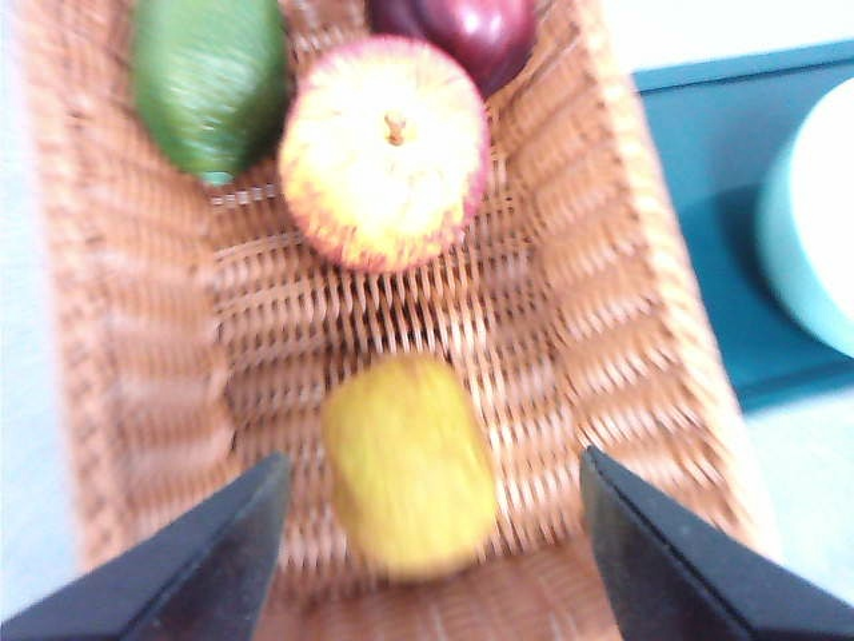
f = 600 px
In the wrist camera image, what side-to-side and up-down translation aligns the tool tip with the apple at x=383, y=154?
1.7 cm to the left, 5.4 cm up.
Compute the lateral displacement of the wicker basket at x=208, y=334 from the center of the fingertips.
8.7 cm to the left.
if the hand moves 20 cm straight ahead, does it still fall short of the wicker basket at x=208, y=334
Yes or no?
No.
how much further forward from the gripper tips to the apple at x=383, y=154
8.4 cm.
